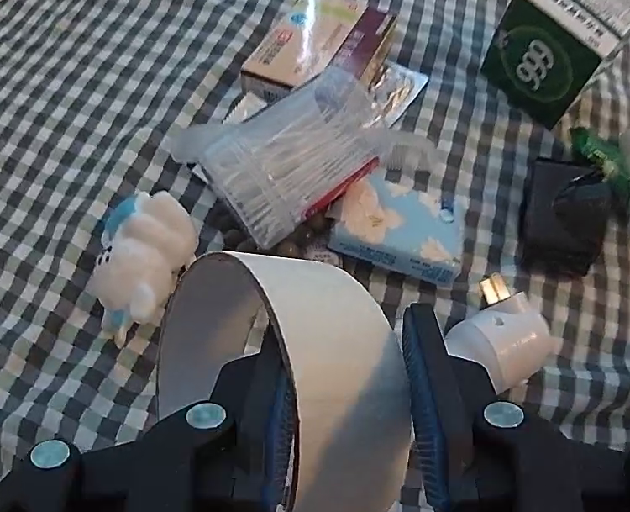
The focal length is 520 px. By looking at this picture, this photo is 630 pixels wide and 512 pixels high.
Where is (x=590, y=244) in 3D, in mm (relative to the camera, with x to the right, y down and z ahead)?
(163, -3, 277)

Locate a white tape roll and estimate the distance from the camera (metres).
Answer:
[336,369], 0.103 metres

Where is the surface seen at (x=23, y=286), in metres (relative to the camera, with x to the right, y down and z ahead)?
(-0.164, 0.022, 0.260)

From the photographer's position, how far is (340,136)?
0.259 m

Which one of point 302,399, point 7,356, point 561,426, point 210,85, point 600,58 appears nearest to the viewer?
point 302,399

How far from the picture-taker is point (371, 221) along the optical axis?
277mm

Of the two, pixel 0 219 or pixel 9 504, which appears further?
pixel 0 219

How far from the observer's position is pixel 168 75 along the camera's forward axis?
1.113 ft

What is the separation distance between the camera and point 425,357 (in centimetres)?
10.0

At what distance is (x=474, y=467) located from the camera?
0.074 metres

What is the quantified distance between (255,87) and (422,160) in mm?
119

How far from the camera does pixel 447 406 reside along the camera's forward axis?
0.276ft

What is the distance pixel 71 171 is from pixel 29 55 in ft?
0.429

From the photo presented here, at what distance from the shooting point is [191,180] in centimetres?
30.5

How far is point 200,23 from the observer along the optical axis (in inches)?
14.24

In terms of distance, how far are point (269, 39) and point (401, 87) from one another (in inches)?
3.97

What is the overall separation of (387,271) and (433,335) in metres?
0.187

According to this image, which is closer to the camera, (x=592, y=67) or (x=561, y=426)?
(x=561, y=426)
